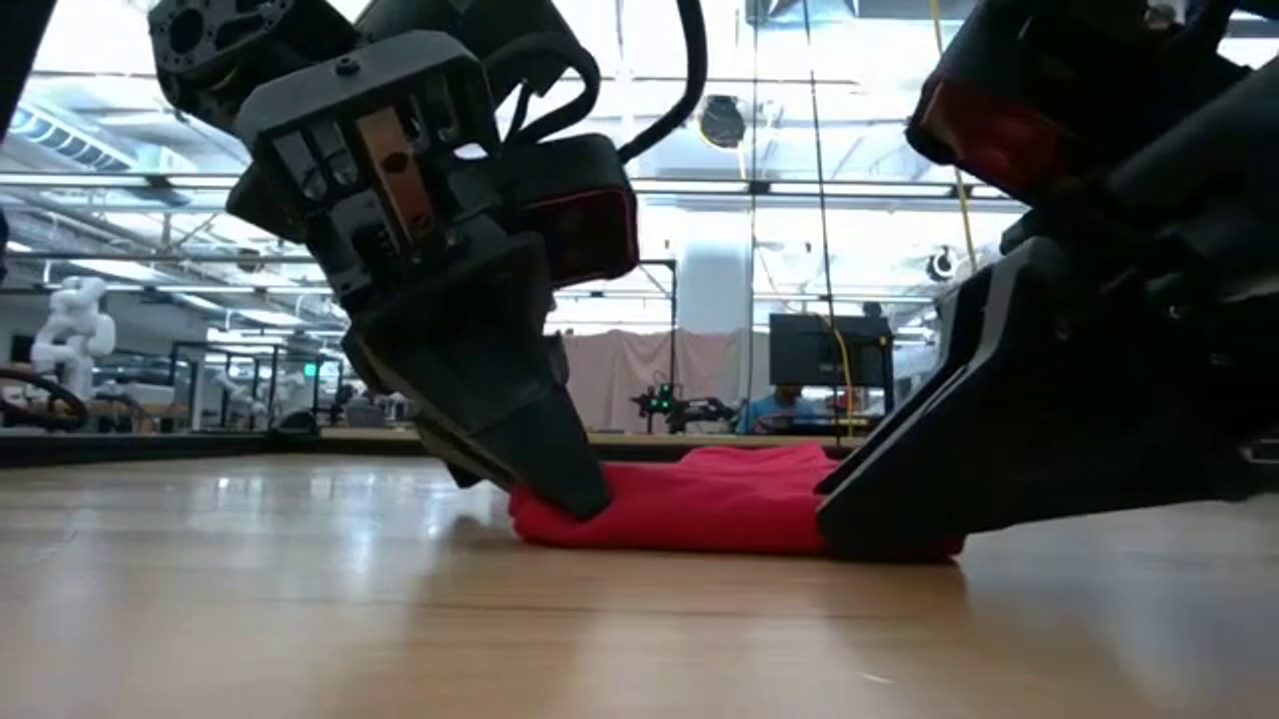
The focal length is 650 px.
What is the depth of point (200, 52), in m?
0.251
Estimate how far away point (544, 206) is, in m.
0.227
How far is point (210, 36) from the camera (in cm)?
25.1
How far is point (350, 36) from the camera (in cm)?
15.1
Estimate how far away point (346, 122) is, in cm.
14.4
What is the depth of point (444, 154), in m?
0.183
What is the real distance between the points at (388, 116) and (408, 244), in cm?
3.8
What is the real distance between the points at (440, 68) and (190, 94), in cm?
18.6
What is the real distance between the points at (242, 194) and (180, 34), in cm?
6.3
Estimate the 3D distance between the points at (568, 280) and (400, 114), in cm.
10.2
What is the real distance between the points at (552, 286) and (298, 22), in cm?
13.5
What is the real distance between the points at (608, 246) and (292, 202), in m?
0.123
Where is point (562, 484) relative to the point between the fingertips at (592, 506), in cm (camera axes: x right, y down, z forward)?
-0.7, -0.7, -0.7
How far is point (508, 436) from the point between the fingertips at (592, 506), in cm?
3.0
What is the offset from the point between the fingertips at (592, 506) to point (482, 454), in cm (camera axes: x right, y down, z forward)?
-3.5, -1.1, 2.1
